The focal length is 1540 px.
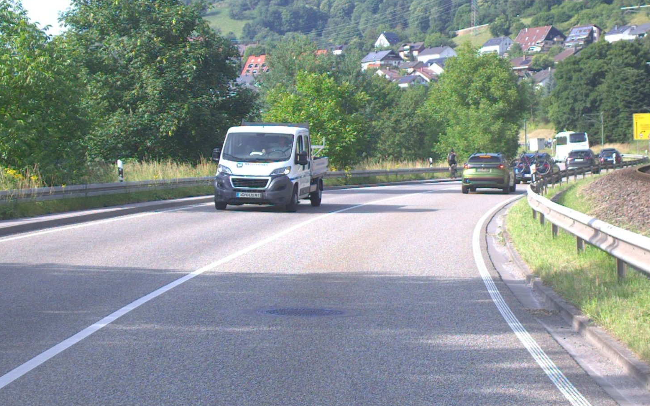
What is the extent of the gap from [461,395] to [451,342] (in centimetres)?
274

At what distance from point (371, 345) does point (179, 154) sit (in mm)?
43619

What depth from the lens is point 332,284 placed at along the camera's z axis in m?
18.2

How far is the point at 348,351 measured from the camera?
477 inches

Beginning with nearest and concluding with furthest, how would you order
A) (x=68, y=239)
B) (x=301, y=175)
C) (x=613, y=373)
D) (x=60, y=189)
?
(x=613, y=373)
(x=68, y=239)
(x=60, y=189)
(x=301, y=175)

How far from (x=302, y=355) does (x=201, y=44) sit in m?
45.1

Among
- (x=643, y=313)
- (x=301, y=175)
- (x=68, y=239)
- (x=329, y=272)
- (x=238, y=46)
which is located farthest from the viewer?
(x=238, y=46)

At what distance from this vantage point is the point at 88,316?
14.2 meters

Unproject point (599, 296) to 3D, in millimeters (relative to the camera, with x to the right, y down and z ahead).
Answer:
(2718, 919, 15282)

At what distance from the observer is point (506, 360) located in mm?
11770

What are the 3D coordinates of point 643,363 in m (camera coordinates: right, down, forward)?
(2.34, 1.17, 11.33)

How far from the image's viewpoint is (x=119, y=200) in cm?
3935

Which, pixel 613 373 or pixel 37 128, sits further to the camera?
pixel 37 128

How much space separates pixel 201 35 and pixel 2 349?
44113mm

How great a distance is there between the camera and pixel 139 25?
5485cm

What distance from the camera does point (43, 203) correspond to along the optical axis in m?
33.4

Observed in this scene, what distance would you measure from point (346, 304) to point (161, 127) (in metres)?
38.7

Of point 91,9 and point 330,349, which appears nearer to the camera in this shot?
point 330,349

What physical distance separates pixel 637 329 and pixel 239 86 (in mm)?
46930

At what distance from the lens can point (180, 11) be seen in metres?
55.0

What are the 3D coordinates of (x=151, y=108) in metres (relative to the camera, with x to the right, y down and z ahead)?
(-6.48, -3.52, 57.55)

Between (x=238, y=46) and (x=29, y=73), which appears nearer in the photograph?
(x=29, y=73)

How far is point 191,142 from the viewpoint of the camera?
179 feet
